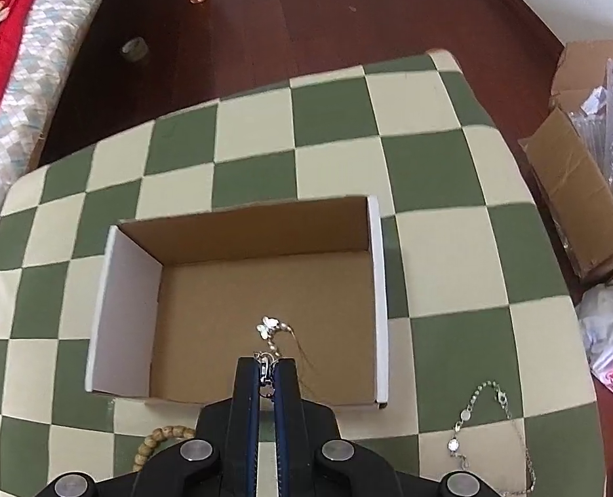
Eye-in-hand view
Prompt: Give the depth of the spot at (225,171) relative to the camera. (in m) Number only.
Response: 0.351

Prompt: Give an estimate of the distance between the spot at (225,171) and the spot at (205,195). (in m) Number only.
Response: 0.029

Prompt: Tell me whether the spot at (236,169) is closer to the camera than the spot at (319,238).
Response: no

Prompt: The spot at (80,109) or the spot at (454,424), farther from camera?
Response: spot at (80,109)

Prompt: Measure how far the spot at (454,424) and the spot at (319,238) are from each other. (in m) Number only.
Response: 0.157

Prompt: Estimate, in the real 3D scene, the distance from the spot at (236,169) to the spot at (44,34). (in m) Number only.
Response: 0.651

